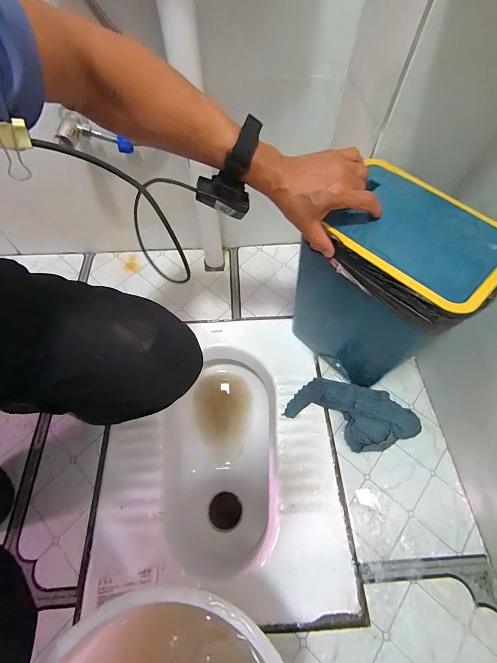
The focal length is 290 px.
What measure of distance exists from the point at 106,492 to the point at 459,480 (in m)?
0.648

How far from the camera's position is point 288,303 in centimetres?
73.8

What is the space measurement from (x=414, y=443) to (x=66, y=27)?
0.735 meters

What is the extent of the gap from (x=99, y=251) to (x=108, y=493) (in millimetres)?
593

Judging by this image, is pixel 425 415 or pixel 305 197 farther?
pixel 425 415

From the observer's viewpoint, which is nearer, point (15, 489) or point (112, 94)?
point (112, 94)

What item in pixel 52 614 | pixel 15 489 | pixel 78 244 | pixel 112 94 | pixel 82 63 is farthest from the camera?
pixel 78 244

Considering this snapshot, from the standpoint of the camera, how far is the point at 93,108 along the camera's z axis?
282mm

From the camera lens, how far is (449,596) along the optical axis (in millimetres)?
459

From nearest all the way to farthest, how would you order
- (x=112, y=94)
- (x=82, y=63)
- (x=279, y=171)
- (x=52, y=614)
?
(x=82, y=63), (x=112, y=94), (x=279, y=171), (x=52, y=614)

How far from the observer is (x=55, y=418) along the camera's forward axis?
1.943 ft

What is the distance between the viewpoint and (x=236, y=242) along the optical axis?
0.822 metres

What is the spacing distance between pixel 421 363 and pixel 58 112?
2.803 ft

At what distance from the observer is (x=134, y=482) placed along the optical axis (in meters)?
0.554

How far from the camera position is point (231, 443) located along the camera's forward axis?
0.714m

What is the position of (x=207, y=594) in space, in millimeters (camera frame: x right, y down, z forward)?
(-45, 288, 322)

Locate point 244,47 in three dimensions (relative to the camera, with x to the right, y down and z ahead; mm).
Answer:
(-7, -484, 501)

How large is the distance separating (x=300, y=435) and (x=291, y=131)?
0.617 m

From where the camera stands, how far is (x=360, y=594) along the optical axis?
466 mm

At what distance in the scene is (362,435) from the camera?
56.3cm

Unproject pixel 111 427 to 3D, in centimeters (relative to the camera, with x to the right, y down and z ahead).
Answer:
(-27.8, 19.4, 59.5)

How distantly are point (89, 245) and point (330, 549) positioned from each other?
0.871 meters

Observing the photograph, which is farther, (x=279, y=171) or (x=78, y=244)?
(x=78, y=244)
